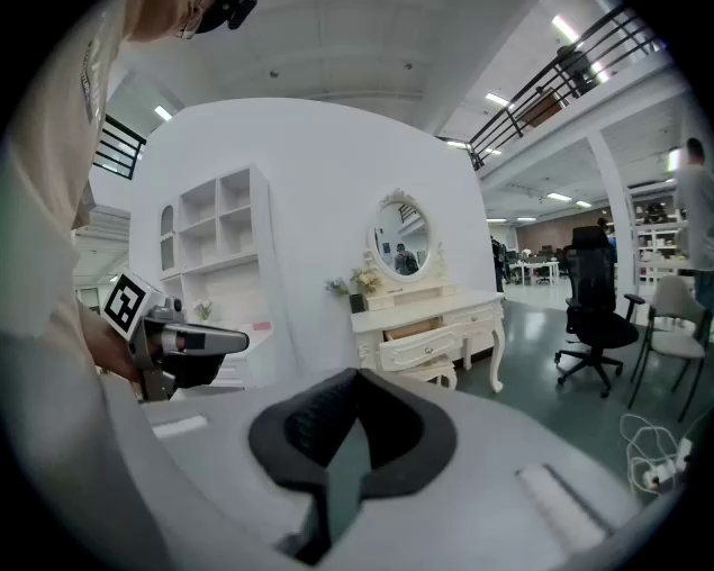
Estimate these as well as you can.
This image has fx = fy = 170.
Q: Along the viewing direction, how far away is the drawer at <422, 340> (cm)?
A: 67.0
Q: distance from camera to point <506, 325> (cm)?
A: 197.0
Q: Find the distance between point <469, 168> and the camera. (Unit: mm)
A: 1326
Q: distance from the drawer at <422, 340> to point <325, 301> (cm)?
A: 78.7
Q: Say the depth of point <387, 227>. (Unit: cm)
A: 128.0
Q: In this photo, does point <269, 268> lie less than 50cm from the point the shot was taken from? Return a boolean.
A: False
